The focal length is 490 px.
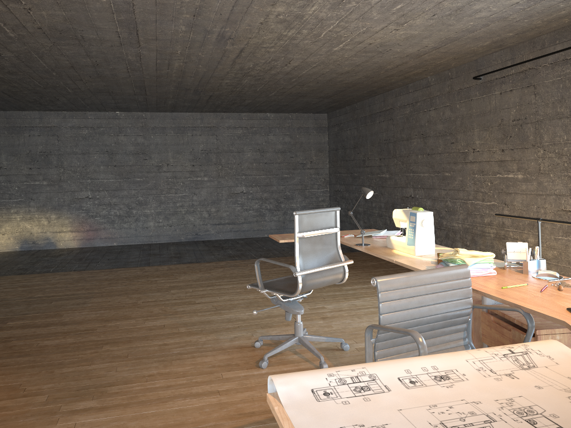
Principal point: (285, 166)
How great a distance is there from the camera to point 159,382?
300 cm

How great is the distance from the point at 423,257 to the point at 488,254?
55 centimetres

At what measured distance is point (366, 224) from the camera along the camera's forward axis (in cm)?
877

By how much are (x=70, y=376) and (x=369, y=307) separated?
257 centimetres

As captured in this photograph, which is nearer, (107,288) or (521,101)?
(521,101)

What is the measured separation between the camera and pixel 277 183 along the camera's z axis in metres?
10.4

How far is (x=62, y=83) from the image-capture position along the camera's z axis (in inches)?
259

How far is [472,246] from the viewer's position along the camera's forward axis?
5.83 m

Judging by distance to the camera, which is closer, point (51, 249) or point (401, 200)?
point (401, 200)

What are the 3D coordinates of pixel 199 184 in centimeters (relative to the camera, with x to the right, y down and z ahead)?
(-174, 38, 998)

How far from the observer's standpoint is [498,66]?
17.5 feet

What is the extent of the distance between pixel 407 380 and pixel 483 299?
147 centimetres

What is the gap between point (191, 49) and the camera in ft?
16.2

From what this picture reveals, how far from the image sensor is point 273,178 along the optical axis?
1037 centimetres

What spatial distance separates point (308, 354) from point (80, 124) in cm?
759

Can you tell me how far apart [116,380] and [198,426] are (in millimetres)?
834

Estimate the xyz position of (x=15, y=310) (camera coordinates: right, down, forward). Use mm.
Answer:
(-2579, 1380, 4699)

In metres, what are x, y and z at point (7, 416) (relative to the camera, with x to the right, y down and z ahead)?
(-1.47, 1.33, 2.61)

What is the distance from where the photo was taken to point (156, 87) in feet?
23.0

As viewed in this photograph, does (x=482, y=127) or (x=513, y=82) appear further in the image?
(x=482, y=127)

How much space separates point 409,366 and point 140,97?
286 inches

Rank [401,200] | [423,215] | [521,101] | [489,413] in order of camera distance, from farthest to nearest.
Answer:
1. [401,200]
2. [521,101]
3. [423,215]
4. [489,413]

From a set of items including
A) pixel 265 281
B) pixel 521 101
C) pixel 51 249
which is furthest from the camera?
pixel 51 249
